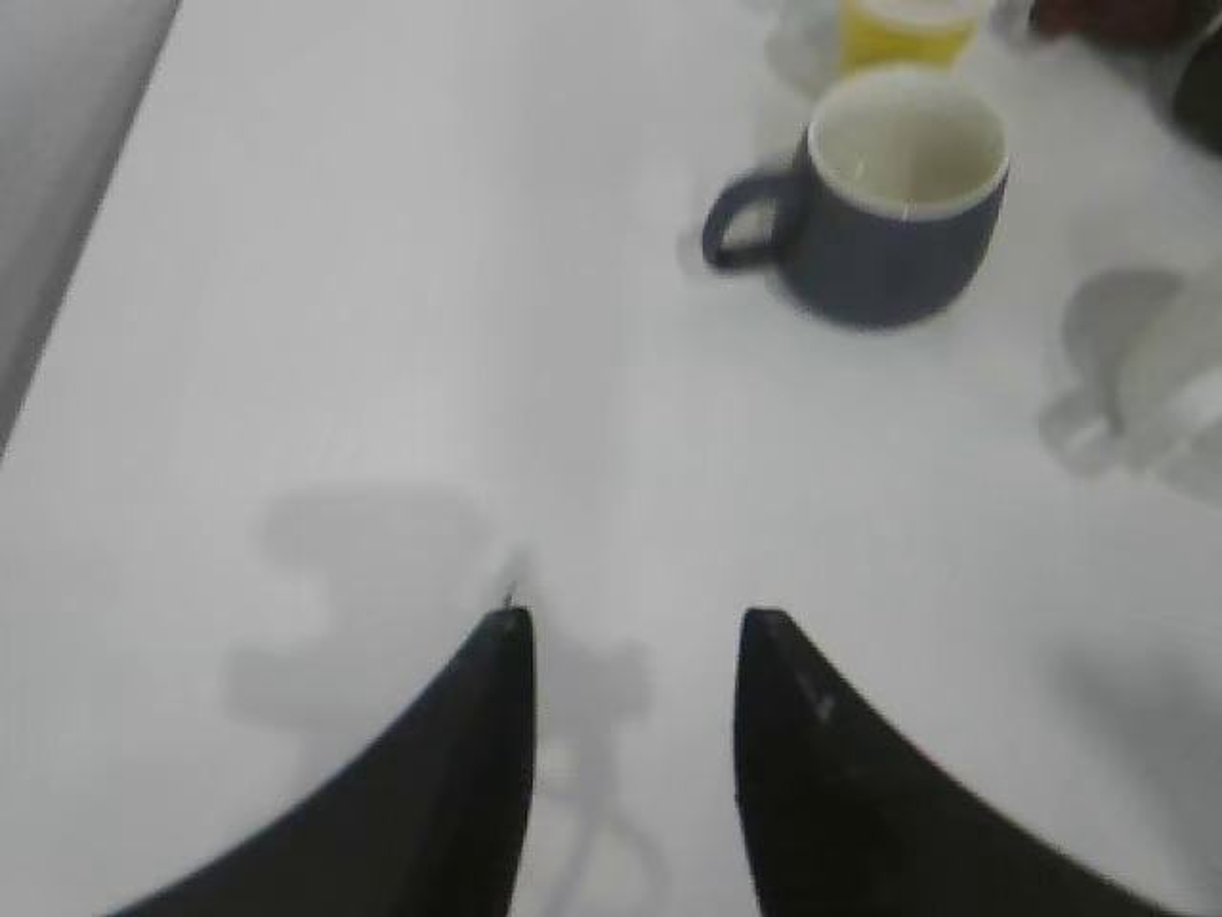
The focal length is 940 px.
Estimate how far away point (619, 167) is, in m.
0.457
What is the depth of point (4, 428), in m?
0.432
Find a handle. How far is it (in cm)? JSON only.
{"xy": [774, 186], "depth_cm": 37.3}
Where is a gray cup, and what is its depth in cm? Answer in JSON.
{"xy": [867, 268], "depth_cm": 36.7}
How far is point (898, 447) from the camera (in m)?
0.373
